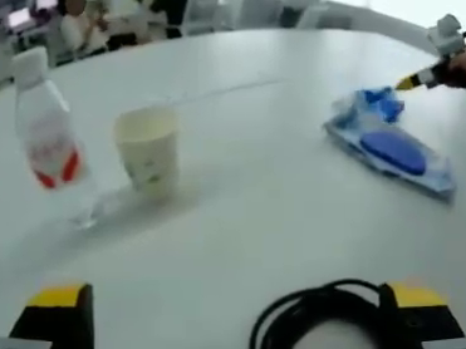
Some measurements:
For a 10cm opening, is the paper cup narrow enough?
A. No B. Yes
B
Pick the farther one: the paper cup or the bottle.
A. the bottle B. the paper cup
B
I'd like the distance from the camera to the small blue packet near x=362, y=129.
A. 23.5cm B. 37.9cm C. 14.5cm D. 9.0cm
B
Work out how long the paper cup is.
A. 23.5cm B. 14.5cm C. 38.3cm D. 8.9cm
D
